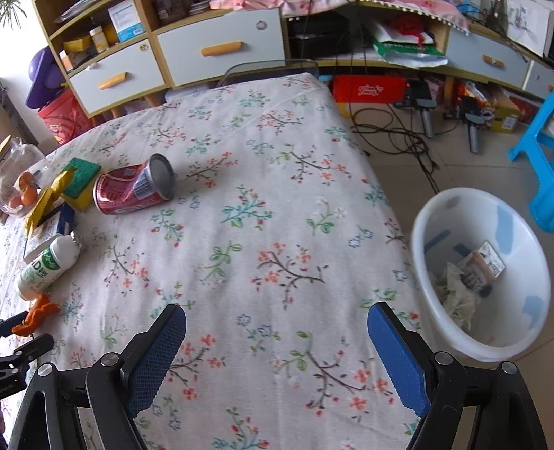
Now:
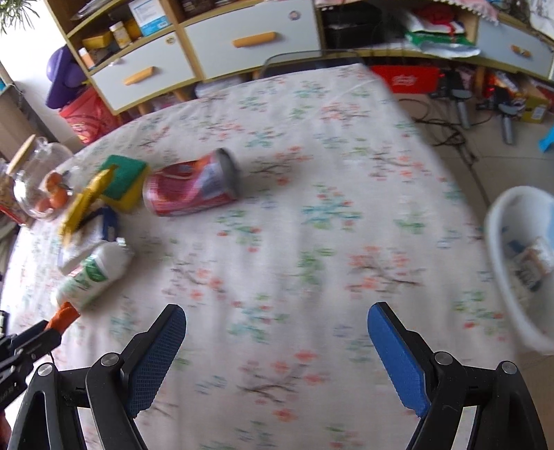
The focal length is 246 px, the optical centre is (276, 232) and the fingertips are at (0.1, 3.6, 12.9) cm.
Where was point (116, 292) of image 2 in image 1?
[67, 279]
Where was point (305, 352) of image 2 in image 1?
[209, 337]
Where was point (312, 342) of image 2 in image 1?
[215, 328]
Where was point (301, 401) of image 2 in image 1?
[203, 382]
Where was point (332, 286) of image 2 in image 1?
[237, 279]
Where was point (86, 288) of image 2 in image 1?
[42, 275]
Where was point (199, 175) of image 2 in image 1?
[138, 177]
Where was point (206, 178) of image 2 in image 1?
[140, 180]
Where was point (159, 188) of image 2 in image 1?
[104, 188]
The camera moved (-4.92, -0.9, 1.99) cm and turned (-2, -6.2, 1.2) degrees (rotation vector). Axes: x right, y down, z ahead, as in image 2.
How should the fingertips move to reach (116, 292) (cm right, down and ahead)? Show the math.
Match in image 1: (67, 279)
Lens distortion: too large to triangulate
Depth ≈ 20.9 cm
Right of the camera ≈ -16.4 cm
Down from the camera ≈ 6.2 cm
From the fingertips = (right, down, depth) − fingertips = (-16.4, 6.2, 20.9) − (0.1, 3.6, 12.9) = (-16.5, 2.6, 8.0) cm
Would the fingertips close on that exact spot? no
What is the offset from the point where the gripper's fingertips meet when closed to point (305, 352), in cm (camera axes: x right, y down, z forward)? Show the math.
Match in image 1: (209, 337)
Lens distortion: too large to triangulate
Depth ≈ 15.2 cm
Right of the camera ≈ 2.0 cm
Down from the camera ≈ 8.2 cm
From the fingertips = (right, down, depth) − fingertips = (2.0, 8.2, 15.2) − (0.1, 3.6, 12.9) = (1.9, 4.6, 2.3) cm
Would the fingertips close on that exact spot? no
